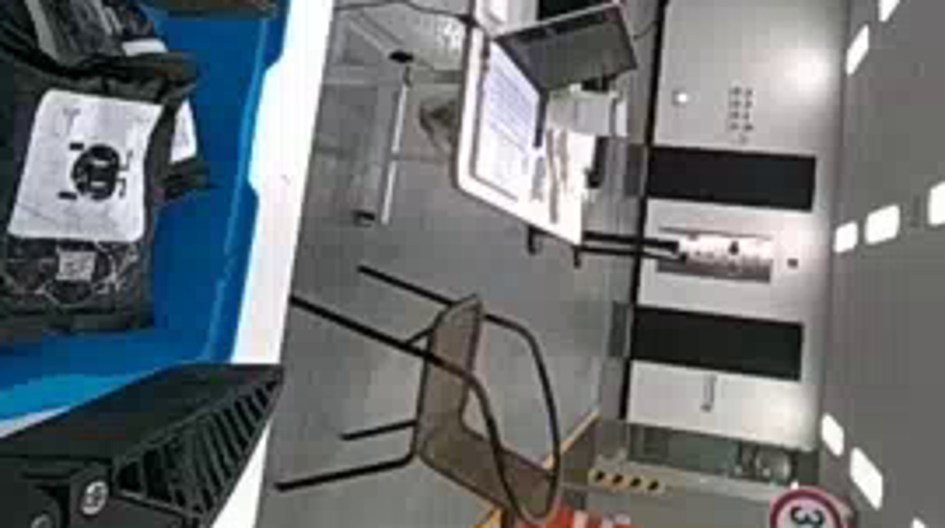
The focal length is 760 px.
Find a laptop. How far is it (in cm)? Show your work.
Location: (568, 50)
Edges: (475, 161), (602, 3)
Size in the image = sqrt((602 - 475)**2 + (161 - 3)**2) = 203 px
True size ~ 34.5 cm
Distance from the camera = focal length * true size / size in the image = 760 * 34.5 / 203 = 129.2 cm
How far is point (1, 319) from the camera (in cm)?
32.8
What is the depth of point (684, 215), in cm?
877.6
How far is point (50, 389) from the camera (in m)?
0.340
